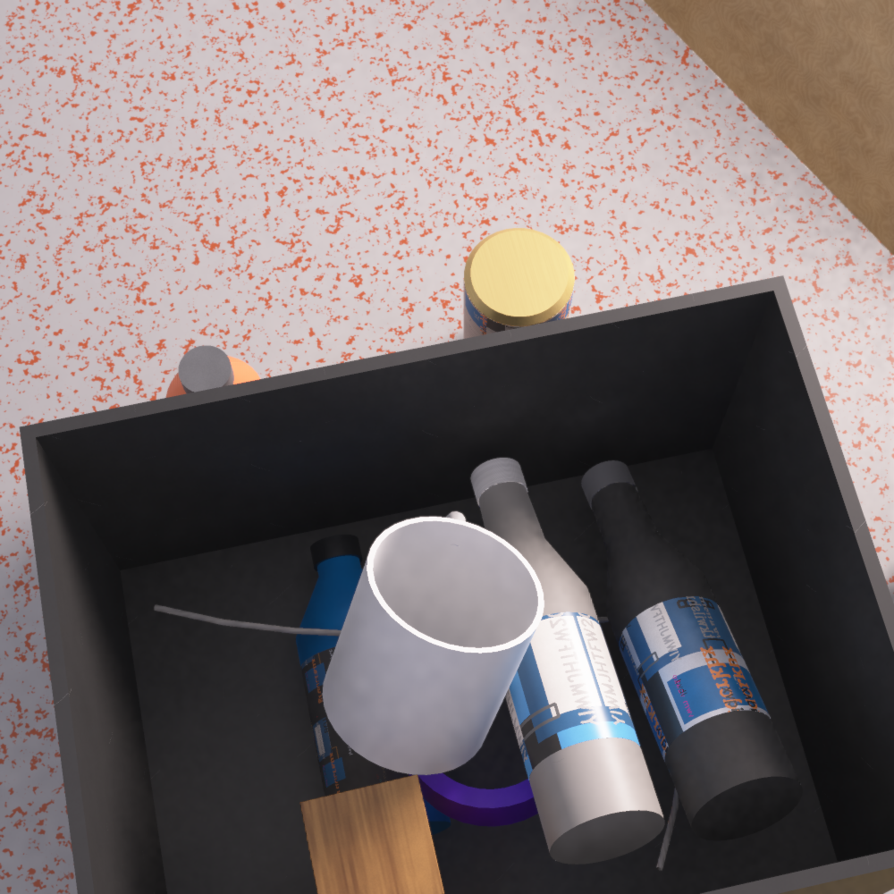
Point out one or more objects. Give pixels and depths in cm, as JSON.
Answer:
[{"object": "mug", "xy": [417, 676], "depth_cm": 77.5}]

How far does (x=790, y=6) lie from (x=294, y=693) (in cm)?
67.4

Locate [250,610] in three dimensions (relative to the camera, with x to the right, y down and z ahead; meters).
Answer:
(-0.122, 0.101, 0.992)

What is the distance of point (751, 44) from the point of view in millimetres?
1330

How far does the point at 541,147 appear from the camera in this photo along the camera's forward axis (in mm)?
1122

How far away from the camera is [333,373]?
814 millimetres

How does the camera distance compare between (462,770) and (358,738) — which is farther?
(462,770)

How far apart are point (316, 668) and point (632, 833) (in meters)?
0.215

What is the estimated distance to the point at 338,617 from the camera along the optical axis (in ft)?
3.021

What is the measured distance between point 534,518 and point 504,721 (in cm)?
14.0

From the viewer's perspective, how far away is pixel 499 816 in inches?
33.64

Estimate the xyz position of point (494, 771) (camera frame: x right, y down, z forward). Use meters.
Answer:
(0.029, 0.194, 0.953)

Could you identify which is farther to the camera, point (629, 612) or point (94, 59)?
point (94, 59)

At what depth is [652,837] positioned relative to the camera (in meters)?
0.815

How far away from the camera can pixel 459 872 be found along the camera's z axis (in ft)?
3.054

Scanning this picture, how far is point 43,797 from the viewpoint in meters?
0.952

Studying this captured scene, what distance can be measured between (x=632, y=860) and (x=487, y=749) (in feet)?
0.348

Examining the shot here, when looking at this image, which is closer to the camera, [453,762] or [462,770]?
[453,762]
